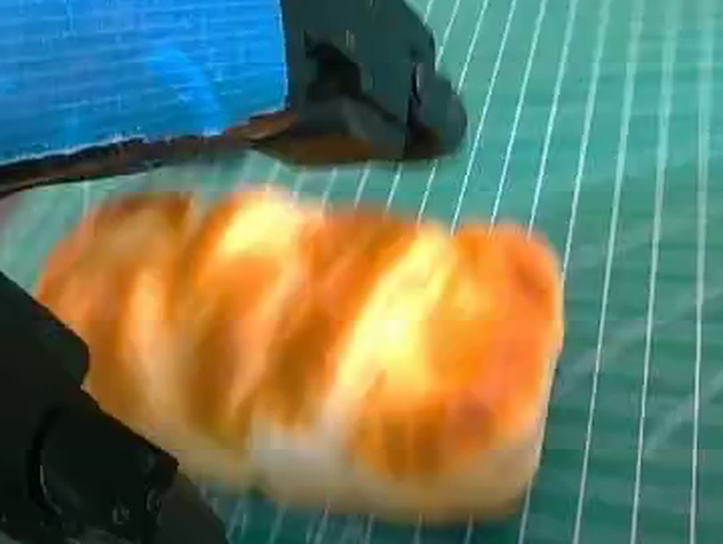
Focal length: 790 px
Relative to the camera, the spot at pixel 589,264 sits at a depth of 19 cm.
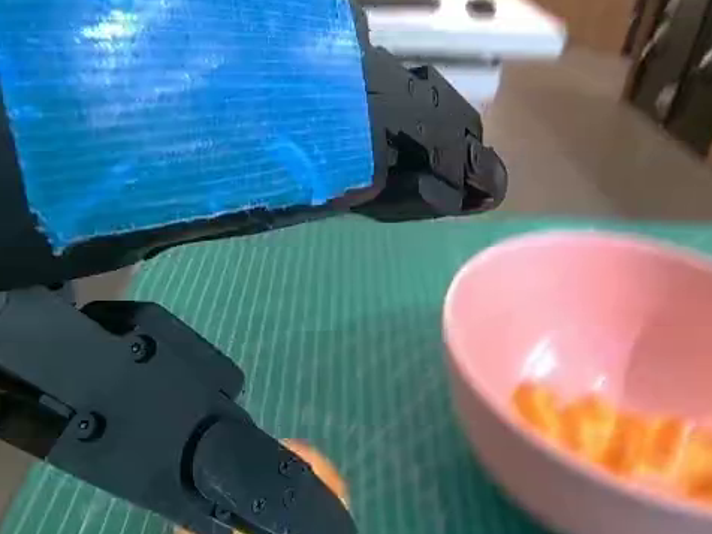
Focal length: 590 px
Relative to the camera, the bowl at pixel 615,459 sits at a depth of 25 cm.
